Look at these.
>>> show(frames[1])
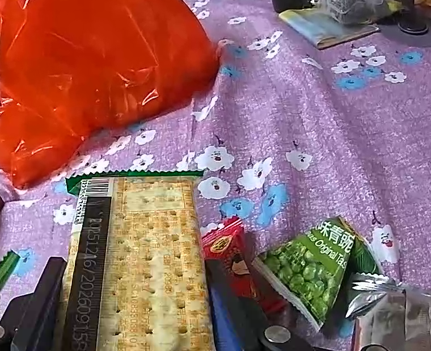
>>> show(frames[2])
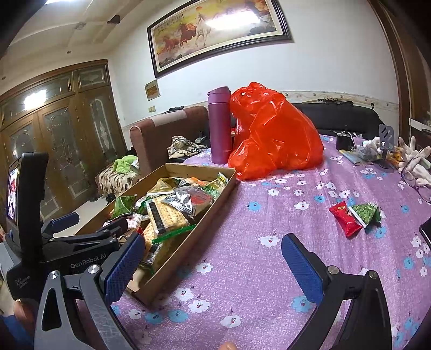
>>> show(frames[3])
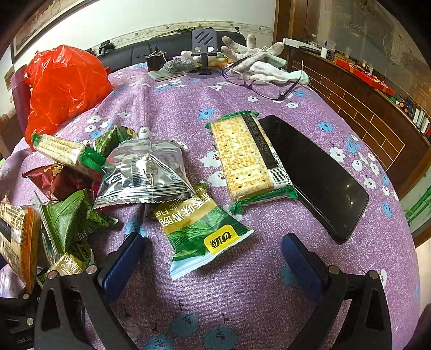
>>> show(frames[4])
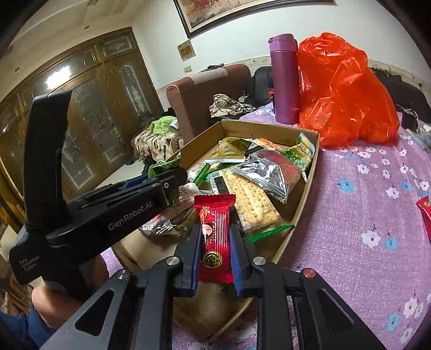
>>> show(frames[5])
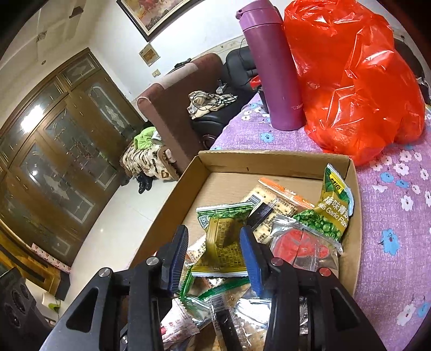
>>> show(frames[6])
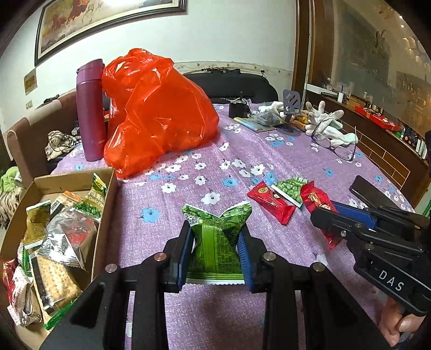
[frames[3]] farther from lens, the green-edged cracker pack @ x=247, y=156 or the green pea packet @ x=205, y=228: The green-edged cracker pack
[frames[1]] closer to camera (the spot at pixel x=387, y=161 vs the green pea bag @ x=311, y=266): The green pea bag @ x=311, y=266
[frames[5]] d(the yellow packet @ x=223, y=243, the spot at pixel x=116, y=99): 329 cm
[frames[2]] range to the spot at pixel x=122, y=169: 179 cm
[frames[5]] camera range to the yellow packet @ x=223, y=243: 12 cm
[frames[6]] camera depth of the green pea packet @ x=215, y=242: 9 cm
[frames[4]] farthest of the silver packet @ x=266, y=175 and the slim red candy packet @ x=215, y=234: The silver packet
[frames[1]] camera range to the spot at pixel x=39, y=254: 24 cm
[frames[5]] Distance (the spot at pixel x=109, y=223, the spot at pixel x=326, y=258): 256 cm
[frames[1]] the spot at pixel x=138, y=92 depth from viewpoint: 30 cm
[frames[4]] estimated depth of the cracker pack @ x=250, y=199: 15 cm
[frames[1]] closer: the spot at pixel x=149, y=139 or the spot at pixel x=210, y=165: The spot at pixel x=210, y=165
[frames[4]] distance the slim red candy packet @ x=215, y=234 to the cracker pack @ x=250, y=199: 5 cm
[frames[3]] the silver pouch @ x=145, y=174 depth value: 9 cm
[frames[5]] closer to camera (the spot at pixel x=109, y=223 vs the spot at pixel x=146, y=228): The spot at pixel x=146, y=228
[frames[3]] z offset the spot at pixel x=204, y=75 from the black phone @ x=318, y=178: 19 cm
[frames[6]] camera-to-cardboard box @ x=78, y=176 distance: 20 cm
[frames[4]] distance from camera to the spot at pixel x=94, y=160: 232 cm
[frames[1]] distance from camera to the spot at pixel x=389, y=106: 24 cm
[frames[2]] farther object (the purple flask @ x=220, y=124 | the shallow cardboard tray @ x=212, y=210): The purple flask
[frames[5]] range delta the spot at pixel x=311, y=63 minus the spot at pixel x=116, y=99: -218 cm
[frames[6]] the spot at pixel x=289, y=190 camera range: 21 cm
